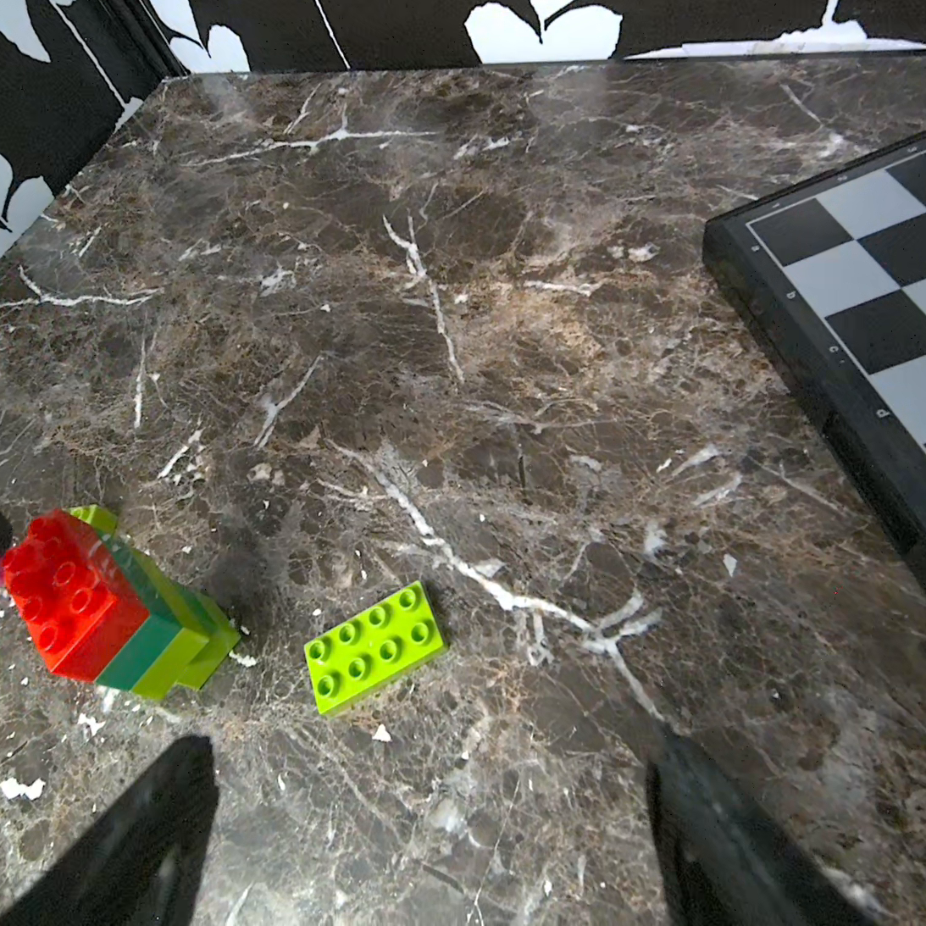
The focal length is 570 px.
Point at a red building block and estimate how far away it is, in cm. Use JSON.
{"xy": [80, 606], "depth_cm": 21.2}
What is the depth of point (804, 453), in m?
0.251
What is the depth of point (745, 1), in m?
0.394
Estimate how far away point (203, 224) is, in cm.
51.1
